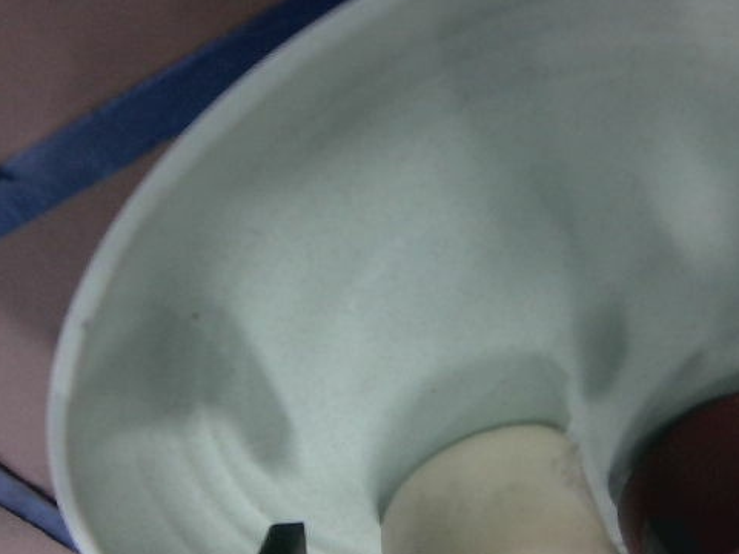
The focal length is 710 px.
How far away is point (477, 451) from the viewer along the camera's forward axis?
0.15m

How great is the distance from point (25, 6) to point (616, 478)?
0.530 feet

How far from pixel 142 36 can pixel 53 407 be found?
2.16 inches

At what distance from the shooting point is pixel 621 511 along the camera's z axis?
0.17 meters

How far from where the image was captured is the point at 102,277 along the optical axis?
3.72 inches

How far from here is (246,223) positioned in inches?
4.54

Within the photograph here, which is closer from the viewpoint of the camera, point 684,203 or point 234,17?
point 234,17

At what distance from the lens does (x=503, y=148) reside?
0.386 feet

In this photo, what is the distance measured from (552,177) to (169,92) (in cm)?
6.4

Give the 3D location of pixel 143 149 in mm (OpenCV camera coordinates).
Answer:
(-35, -20, 113)

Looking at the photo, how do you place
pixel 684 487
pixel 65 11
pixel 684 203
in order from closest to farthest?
pixel 65 11, pixel 684 203, pixel 684 487

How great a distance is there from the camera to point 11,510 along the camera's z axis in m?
0.16

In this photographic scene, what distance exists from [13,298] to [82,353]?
3.2 centimetres

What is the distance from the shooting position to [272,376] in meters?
0.14

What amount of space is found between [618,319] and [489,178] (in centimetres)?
4.7

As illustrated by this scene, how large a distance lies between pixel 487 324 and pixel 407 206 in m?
0.03

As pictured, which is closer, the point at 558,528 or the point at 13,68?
the point at 13,68

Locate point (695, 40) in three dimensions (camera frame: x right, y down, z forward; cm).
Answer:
(5.1, -3.7, 10.9)

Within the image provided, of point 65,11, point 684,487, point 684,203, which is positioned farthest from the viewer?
point 684,487

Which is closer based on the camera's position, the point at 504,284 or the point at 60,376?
the point at 60,376

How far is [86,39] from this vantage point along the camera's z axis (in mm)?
102

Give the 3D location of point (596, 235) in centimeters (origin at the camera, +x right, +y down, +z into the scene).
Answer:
(4.3, -0.8, 13.2)

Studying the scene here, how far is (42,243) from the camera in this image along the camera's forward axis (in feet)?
0.39
